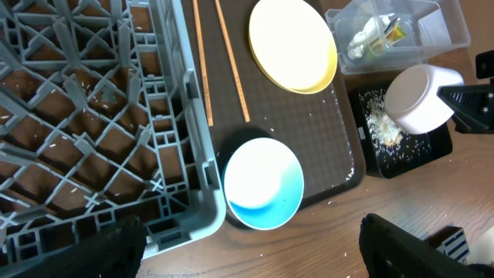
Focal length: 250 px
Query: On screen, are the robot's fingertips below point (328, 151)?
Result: Yes
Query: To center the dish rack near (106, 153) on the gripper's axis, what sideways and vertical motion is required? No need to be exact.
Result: Left by 17 cm, then down by 7 cm
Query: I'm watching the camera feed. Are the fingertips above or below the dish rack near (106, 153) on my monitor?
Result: Below
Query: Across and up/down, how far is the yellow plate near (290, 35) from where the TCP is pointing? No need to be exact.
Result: Right by 7 cm, then up by 4 cm
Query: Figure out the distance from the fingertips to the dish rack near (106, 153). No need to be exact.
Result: Roughly 26 cm
